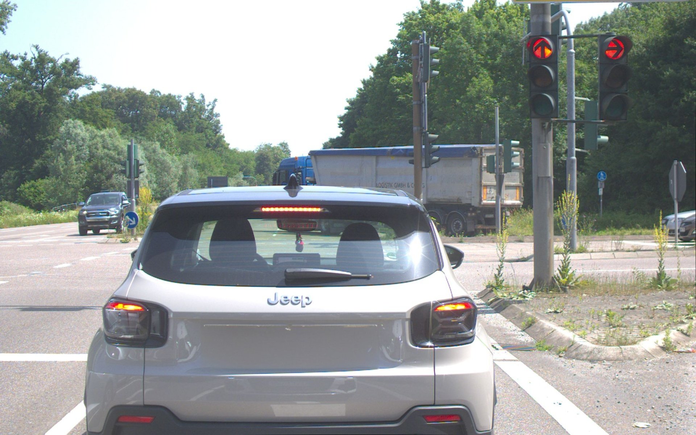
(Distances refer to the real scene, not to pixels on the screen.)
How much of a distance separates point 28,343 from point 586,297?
743cm

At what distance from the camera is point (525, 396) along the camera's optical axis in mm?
9321

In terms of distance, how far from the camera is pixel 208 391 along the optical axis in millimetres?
4910

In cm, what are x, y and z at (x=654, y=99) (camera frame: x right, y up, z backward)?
(1400, 514, -5628)

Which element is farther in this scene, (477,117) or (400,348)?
(477,117)

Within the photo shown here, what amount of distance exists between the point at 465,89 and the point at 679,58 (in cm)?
1630

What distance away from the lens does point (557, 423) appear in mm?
8360

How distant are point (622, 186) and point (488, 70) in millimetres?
13566

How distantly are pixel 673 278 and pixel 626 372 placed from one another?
10.9m

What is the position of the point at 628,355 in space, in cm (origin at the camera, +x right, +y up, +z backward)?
(253, -127, -1112)

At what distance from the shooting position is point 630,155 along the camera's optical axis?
59.9 meters

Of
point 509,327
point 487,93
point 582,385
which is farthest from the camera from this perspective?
point 487,93

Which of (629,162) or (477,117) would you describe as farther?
(477,117)

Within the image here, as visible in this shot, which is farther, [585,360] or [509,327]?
[509,327]

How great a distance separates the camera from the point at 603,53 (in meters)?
79.2

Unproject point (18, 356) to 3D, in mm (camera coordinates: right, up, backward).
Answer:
(-3001, -1305, -11404)

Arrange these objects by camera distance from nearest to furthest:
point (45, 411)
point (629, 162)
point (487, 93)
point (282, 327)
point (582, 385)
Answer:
point (282, 327) < point (45, 411) < point (582, 385) < point (629, 162) < point (487, 93)

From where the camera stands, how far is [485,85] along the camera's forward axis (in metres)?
68.3

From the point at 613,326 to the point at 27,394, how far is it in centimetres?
634

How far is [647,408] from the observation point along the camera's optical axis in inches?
348

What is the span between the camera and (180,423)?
4921 mm

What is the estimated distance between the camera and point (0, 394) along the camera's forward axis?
30.7 ft

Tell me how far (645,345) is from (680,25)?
4817 cm
